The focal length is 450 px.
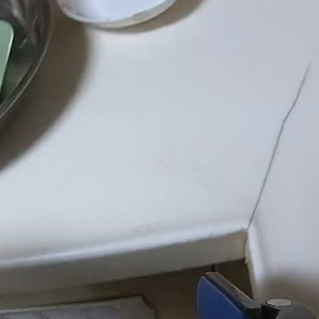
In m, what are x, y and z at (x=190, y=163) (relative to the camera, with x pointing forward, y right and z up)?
(0.250, 0.017, -0.002)

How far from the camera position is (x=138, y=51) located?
309 mm

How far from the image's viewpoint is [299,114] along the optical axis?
0.26m

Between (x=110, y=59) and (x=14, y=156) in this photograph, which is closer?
(x=14, y=156)

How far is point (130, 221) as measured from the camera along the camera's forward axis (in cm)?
23.6

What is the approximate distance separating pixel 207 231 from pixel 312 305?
0.06 meters

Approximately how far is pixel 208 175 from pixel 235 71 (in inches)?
3.04

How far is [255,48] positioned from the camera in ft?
0.95

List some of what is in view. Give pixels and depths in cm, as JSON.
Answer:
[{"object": "round steel dish", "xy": [36, 17], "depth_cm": 30.1}]

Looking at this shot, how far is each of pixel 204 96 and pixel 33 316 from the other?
24.6 centimetres

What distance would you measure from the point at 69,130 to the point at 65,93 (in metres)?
0.03

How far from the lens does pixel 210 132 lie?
0.26 meters

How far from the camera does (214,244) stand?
0.757ft

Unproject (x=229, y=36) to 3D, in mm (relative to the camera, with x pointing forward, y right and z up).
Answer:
(301, 49, 82)

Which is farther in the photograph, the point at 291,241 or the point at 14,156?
the point at 14,156

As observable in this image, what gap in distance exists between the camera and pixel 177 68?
0.29 m

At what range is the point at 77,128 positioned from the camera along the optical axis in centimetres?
28.0
